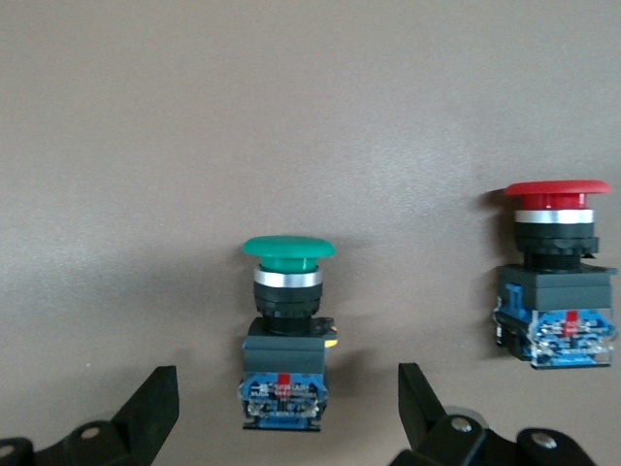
the green button z distance from camera: 6.1 in.
